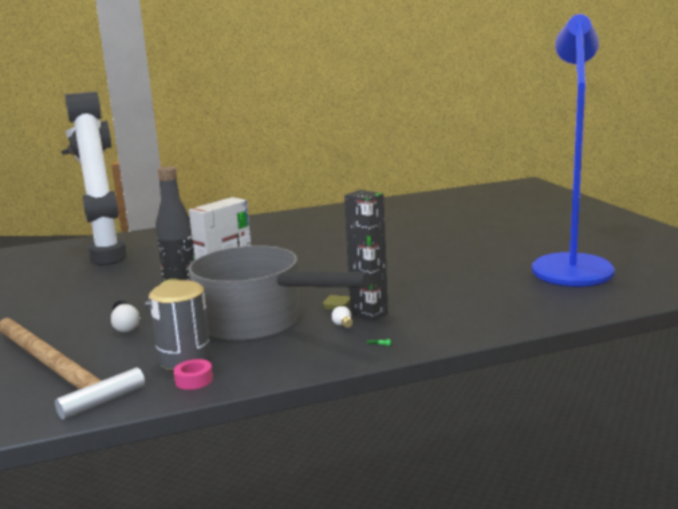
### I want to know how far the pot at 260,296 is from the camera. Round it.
about 1.1 meters

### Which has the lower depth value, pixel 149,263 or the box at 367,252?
the box at 367,252

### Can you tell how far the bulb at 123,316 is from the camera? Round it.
about 1.2 meters

